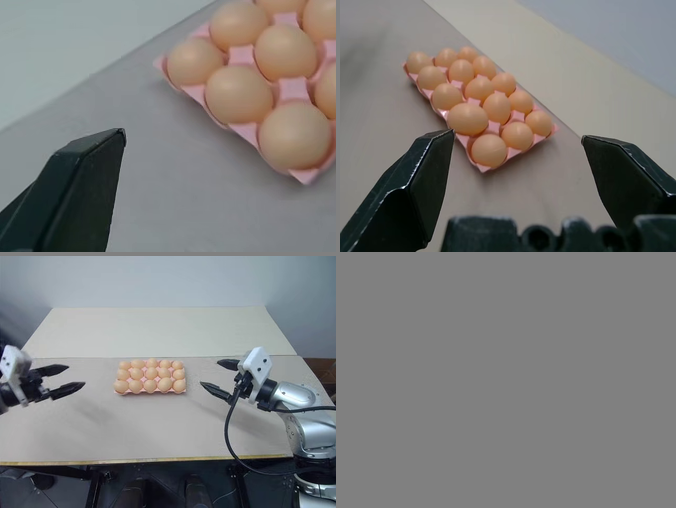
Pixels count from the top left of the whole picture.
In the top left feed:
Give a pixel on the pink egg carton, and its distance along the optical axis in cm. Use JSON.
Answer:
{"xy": [310, 175], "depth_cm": 20.9}

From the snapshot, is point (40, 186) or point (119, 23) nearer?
point (40, 186)

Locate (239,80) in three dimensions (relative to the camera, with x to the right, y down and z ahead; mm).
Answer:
(43, -27, 231)

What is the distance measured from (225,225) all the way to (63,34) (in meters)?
0.226

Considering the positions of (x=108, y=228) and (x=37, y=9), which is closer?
(x=108, y=228)

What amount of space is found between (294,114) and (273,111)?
0.013m

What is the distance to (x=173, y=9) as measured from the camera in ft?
1.152

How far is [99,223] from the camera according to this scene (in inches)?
3.33

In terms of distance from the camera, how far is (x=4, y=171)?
268 mm

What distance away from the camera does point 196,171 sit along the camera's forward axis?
0.795ft

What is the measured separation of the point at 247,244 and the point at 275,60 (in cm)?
11.4

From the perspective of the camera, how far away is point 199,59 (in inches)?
9.74

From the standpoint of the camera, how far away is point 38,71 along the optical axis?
12.75 inches

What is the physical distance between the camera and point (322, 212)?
0.210 m

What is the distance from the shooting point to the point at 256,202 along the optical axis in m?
0.222

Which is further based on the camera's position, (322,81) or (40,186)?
(322,81)

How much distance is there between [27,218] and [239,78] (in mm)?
183

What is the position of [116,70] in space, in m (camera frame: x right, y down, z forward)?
(-0.039, -0.043, 0.311)
